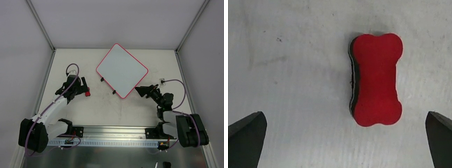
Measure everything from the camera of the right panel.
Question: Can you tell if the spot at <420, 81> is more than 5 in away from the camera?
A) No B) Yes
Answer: B

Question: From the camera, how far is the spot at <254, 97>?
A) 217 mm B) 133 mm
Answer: A

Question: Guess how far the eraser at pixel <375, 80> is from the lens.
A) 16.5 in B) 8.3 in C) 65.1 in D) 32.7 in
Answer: B

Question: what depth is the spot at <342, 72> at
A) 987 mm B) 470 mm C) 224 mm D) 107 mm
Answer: C

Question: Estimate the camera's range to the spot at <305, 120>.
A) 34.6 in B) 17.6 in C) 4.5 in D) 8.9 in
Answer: D

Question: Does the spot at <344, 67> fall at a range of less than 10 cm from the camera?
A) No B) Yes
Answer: A

